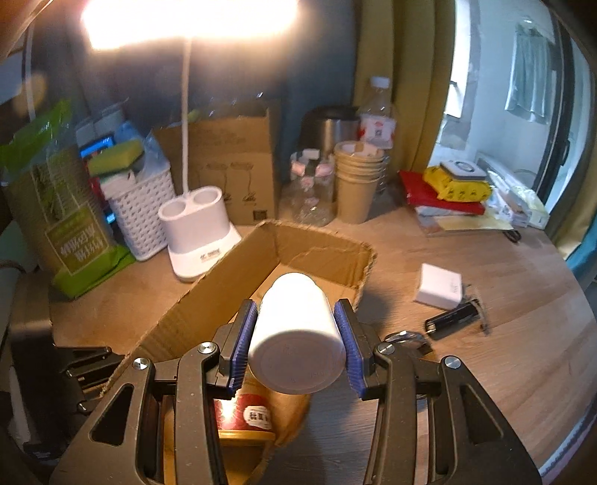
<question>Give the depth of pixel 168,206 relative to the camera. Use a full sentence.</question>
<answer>Looking through the camera, pixel 168,206 is about 27.7 cm away.</answer>
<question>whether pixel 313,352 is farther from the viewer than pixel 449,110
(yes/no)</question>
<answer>no</answer>
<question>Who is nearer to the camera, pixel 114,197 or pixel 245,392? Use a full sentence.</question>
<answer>Comparing pixel 114,197 and pixel 245,392, the smaller distance from the camera belongs to pixel 245,392.</answer>
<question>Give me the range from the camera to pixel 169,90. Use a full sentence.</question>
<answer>The depth of pixel 169,90 is 29.5 cm.</answer>
